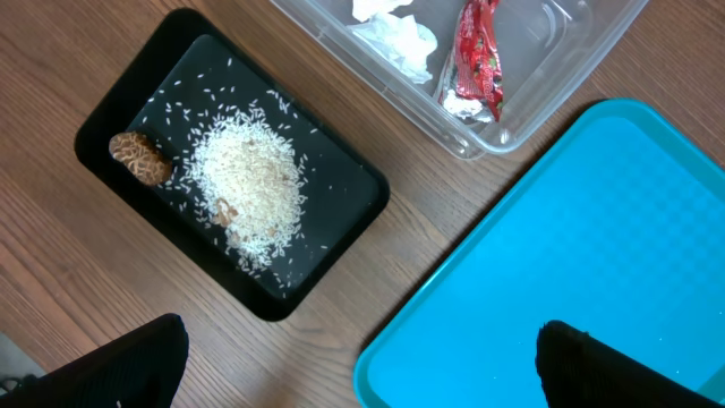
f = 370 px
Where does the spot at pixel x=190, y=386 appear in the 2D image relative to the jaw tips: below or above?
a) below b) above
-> a) below
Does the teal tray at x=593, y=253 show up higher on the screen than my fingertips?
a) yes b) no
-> a) yes
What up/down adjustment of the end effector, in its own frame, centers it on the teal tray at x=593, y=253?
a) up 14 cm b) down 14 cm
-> b) down 14 cm
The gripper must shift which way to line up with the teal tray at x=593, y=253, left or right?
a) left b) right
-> b) right
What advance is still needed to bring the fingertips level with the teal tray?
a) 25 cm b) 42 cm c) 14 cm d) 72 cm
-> a) 25 cm
